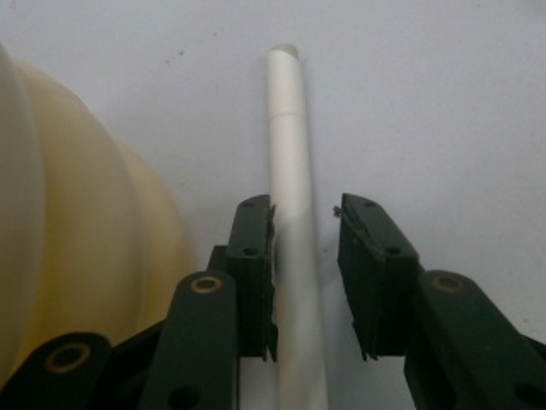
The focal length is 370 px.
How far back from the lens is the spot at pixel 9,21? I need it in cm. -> 15.3 cm.
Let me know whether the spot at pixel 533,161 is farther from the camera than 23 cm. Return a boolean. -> False
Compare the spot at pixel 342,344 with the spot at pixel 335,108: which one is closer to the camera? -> The spot at pixel 342,344.
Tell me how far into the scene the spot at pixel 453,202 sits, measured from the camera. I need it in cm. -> 11.9 cm.
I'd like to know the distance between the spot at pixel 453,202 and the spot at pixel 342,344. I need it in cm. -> 5.7 cm.
